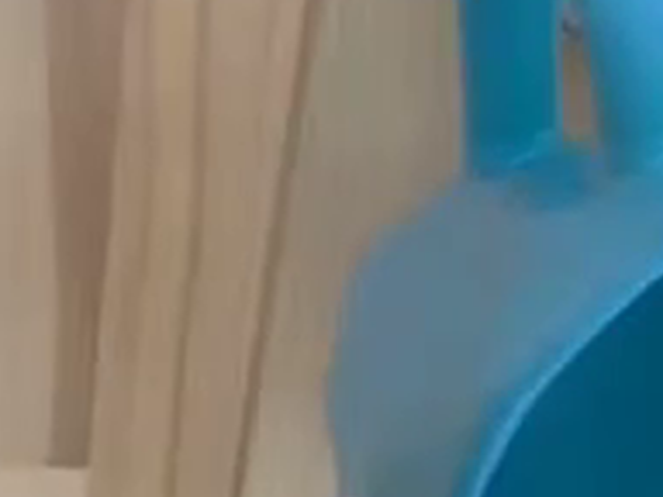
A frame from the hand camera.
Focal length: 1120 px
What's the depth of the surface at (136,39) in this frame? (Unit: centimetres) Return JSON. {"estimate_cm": 34.9}
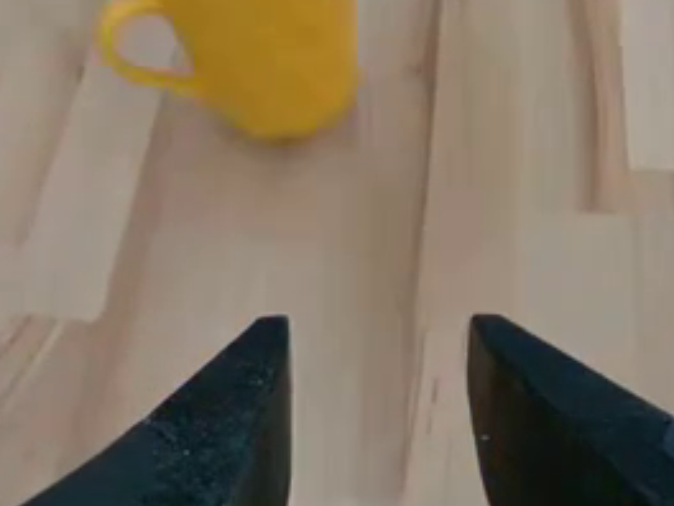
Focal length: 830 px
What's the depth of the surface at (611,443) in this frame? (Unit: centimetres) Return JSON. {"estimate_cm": 7.2}
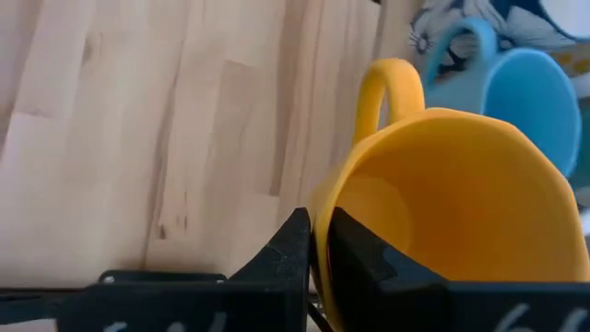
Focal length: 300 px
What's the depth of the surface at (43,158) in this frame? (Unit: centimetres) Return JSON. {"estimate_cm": 29.0}
